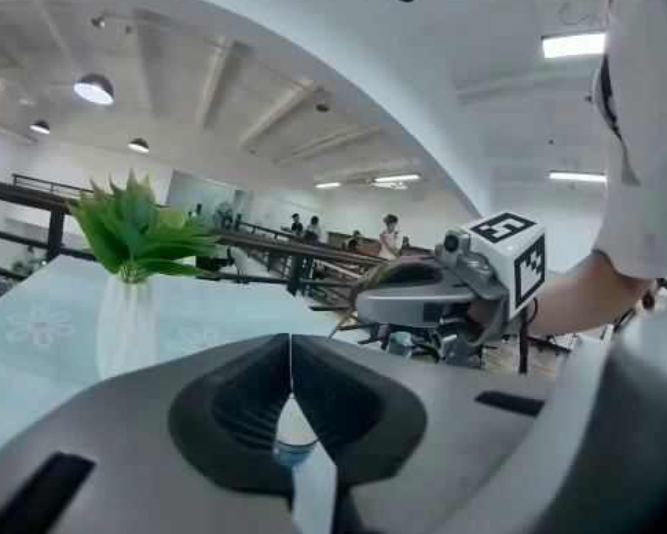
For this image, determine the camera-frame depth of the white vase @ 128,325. Approx. 0.15 m.
